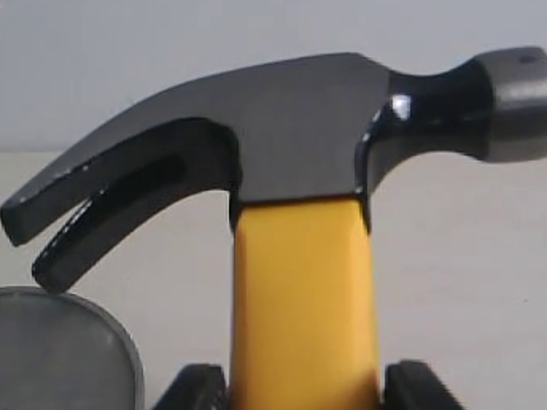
Is the point at column 469, row 375 farther from the camera than the point at column 417, row 215, or is it the other way around?
the point at column 417, row 215
Is it the point at column 441, row 353 or the point at column 530, row 129 that's closer to the camera?
the point at column 530, row 129
How far is the point at column 62, row 37 from where the picture was taken (centimetres)?
59 cm
depth check: the point at column 115, row 64 vs the point at column 539, row 23, which is farther
the point at column 115, row 64
